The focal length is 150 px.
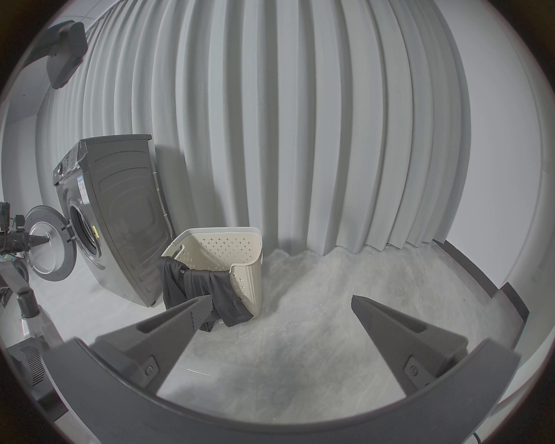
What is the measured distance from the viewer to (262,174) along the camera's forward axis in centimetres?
77.0

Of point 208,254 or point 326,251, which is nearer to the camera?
point 208,254

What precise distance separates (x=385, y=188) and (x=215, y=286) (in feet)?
3.48

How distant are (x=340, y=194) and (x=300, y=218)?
0.28 meters

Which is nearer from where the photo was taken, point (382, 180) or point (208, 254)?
point (208, 254)

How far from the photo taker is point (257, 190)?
0.82 metres

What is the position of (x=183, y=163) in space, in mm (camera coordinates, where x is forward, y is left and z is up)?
(770, 557, 348)

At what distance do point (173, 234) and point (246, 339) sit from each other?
0.77 meters

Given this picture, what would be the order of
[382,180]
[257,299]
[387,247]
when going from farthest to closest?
[387,247], [382,180], [257,299]

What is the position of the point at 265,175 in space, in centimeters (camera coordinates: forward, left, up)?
(78.7, 6.4, 24.6)

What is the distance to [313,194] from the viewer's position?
88.5cm

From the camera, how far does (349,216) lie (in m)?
0.93

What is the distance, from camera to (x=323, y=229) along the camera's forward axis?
92.6 centimetres

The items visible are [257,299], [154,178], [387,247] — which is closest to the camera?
[257,299]

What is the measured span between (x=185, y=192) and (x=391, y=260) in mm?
1521

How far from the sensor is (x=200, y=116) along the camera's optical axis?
675mm

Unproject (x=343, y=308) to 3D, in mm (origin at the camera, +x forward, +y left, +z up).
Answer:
(639, -321, -425)

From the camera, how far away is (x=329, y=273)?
86.3 cm

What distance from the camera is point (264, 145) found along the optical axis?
716mm

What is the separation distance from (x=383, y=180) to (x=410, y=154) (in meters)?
0.24

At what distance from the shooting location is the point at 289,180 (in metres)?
0.81

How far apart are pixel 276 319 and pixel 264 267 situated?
363 mm
